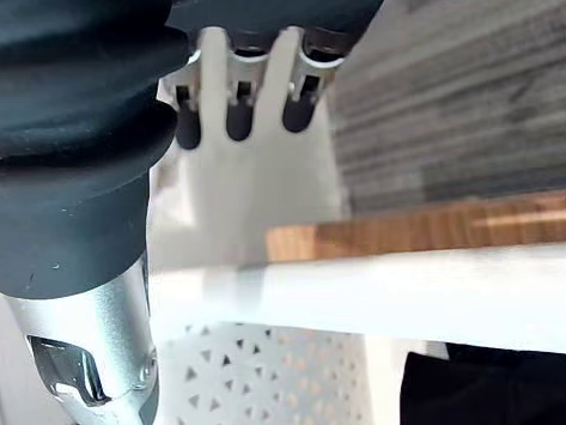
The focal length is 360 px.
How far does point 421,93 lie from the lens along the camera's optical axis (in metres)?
0.592

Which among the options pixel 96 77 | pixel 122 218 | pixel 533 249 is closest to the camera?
pixel 96 77

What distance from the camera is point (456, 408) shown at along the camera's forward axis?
8.26 inches

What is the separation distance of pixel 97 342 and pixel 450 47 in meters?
0.626

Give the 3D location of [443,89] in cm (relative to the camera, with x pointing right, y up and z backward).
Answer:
(24.3, 18.9, -57.0)

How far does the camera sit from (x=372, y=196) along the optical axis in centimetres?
67.1

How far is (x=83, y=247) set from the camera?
0.059 m

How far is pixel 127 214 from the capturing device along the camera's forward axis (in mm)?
61

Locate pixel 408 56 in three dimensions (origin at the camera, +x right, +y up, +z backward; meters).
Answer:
(0.201, 0.253, -0.596)

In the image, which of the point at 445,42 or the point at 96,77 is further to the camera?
the point at 445,42

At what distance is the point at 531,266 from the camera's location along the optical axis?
4.51 inches

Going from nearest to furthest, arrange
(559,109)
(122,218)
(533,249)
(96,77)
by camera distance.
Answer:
(96,77) < (122,218) < (533,249) < (559,109)

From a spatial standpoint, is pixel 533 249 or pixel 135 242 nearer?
pixel 135 242

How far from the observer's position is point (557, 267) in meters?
0.115

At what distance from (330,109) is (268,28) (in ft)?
2.162

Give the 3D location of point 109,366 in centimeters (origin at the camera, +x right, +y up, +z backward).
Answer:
(-3.7, -3.3, -7.4)

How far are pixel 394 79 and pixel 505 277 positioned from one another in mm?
568

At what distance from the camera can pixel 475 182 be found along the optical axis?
56.1cm

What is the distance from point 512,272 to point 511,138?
493 mm

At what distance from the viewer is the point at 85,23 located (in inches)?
1.33

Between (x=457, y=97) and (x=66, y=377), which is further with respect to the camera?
(x=457, y=97)

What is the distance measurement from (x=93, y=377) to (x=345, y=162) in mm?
657
